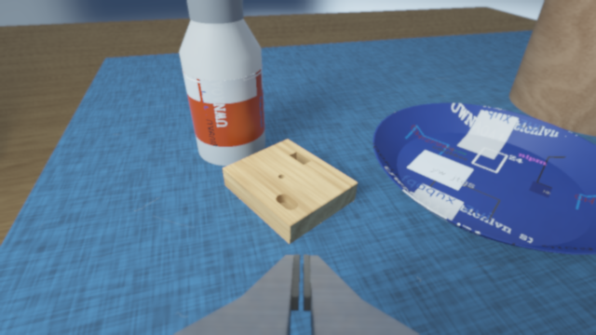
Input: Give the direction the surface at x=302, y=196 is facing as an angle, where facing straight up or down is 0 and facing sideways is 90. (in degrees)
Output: 0
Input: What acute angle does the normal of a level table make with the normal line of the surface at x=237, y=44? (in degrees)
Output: 61
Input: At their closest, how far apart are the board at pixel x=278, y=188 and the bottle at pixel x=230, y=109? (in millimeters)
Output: 11
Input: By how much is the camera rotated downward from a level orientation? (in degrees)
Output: 37
